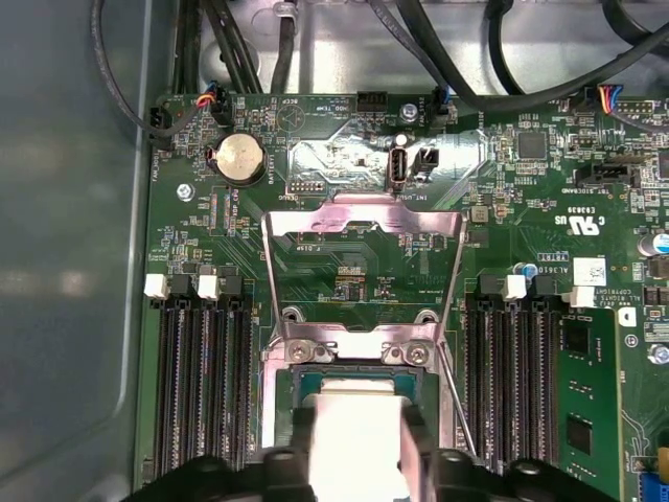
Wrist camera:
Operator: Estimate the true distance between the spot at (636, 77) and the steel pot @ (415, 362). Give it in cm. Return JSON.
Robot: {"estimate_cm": null}
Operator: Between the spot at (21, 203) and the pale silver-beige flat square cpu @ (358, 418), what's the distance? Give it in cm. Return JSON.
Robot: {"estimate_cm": 12.9}
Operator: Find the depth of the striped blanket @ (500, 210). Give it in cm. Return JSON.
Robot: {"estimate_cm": null}
